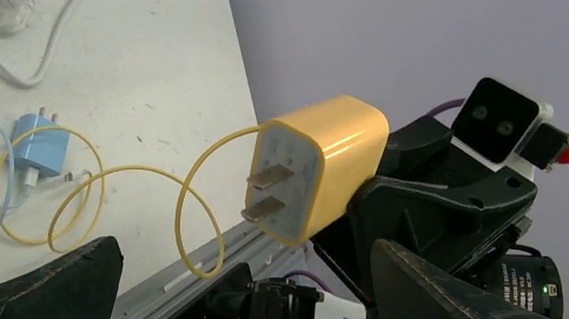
Would the claim 'the yellow plug at [318, 152] sits to the left of the small blue plug at [40, 152] from the camera's view' be a mistake? yes
A curtain drawn sideways across the camera's view hides the yellow plug at [318, 152] sooner than the small blue plug at [40, 152]. Was it drawn from the right or left? right
Sorting objects by depth in ascending order, with depth measured from the camera, which comes first, the yellow plug at [318, 152] or the small blue plug at [40, 152]? the yellow plug
In a camera frame with z pointing forward, is the z-offset from the yellow plug at [318, 152] to the small blue plug at [40, 152] positive or negative? positive
